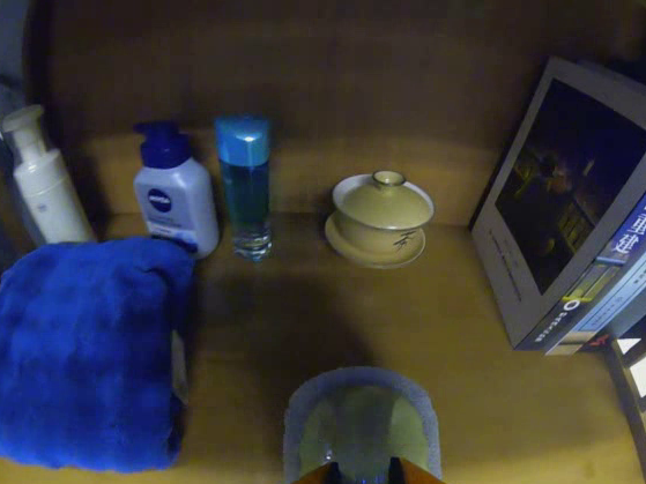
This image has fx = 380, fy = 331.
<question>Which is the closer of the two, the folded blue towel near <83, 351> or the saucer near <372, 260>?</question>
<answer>the folded blue towel</answer>
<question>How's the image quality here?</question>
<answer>It's dim and a bit soft, with dark corners, but the main objects are still recognisable.</answer>
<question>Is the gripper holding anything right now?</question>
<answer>Can't tell, its tips overlap a rounded grey-rimmed object</answer>
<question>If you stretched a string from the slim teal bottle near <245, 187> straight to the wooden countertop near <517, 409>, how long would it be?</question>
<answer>27.5 centimetres</answer>
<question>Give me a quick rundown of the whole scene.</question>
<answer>A wooden shelf or surface with a folded blue towel on the left and three bottles standing behind it, one of them a Nivea pump bottle. A yellowish lidded cup on a saucer sits near the back wall, and a few books lean on the right. A rounded pad-like object with a pale grey rim is at the bottom centre, by the gripper tips.</answer>
